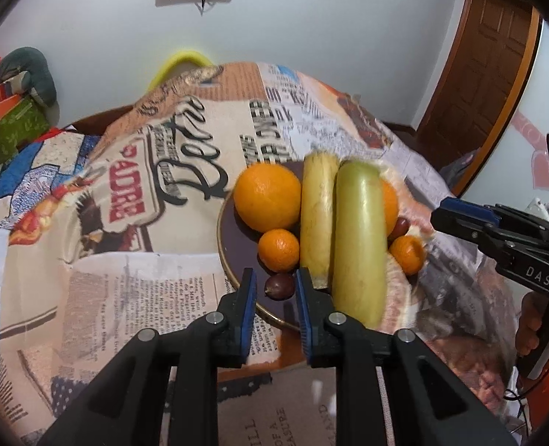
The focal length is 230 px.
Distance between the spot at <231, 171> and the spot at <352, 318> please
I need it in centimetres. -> 22.5 cm
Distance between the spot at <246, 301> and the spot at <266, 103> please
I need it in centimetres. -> 40.7 cm
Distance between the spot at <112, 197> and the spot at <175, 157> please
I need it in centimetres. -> 10.5 cm
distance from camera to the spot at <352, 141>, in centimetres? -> 35.9 cm
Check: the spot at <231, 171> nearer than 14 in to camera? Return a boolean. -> true
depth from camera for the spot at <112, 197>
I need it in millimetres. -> 197 mm
